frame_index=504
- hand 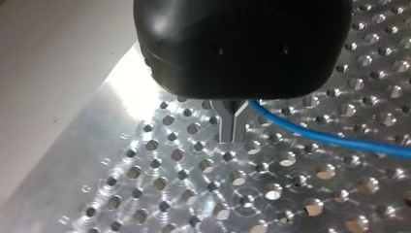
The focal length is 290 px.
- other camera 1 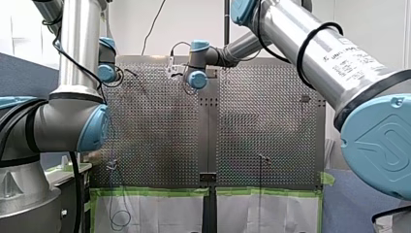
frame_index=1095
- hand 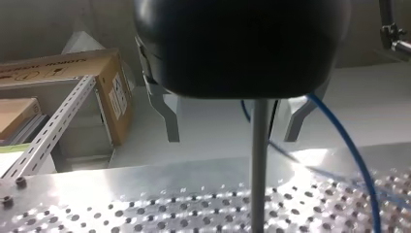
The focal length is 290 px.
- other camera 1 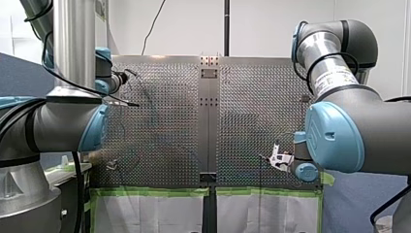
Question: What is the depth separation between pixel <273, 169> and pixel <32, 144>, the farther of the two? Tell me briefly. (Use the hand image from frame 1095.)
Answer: 52.3 cm behind.

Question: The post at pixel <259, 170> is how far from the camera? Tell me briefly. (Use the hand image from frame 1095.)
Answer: Depth: 20.7 cm.

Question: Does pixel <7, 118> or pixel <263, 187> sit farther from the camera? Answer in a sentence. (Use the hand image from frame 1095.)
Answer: Pixel <7, 118> sits farther back.

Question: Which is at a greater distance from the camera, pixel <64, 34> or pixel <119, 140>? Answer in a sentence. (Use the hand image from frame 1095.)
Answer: Pixel <64, 34> is the more distant one.

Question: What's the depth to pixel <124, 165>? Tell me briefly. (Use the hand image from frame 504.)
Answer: Roughly 18.4 cm from the viewpoint.

